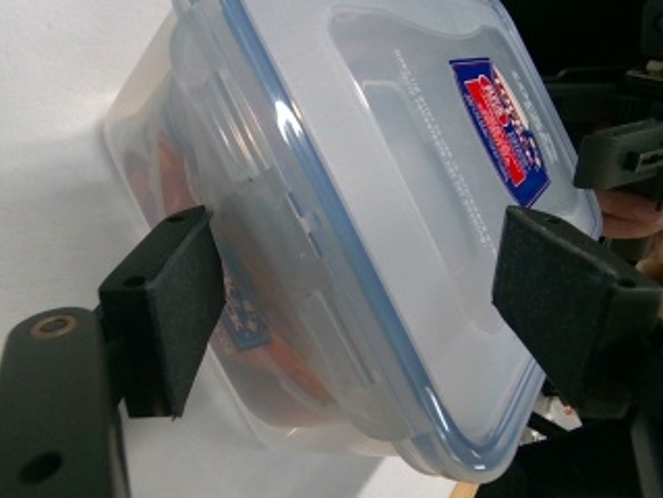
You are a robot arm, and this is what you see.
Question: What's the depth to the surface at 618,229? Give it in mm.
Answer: 260

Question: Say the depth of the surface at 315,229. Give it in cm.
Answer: 7.3

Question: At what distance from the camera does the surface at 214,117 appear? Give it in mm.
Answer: 77

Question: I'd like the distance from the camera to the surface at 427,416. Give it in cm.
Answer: 7.6

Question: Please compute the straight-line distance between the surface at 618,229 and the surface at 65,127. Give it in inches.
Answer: 10.9

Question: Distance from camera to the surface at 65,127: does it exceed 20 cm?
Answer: no

